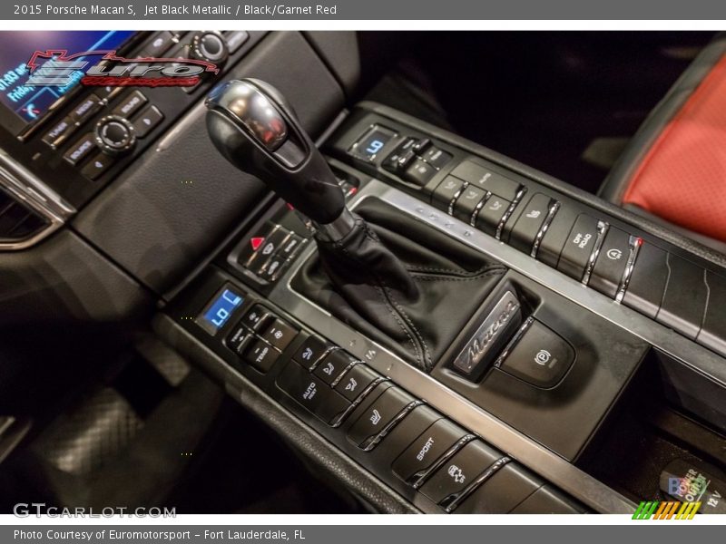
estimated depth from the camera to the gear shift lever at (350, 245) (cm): 43.3
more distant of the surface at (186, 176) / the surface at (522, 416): surface at (186, 176)
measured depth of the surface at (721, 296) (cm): 42.0
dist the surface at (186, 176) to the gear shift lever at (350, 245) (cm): 12.3
